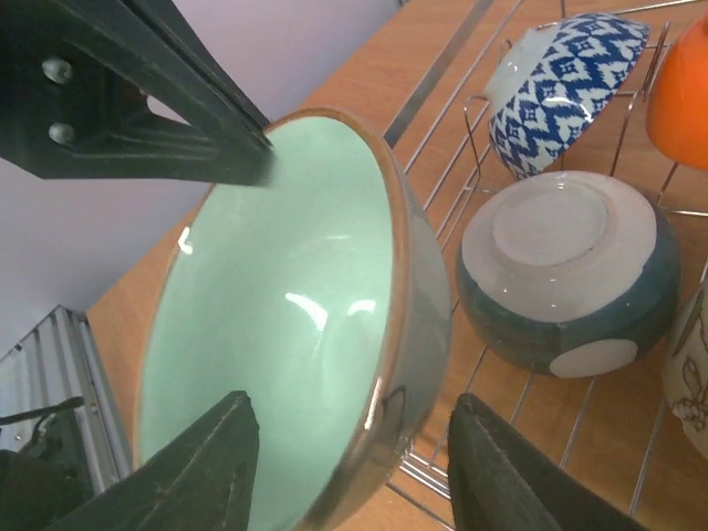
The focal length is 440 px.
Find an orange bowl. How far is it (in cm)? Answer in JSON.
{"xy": [677, 113], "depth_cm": 22.3}
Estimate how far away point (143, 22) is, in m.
0.128
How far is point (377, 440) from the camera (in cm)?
7.4
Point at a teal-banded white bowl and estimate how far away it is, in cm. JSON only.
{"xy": [569, 260], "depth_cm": 19.7}
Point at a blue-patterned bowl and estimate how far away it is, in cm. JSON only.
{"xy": [561, 74], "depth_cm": 24.8}
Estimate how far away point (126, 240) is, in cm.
62.9
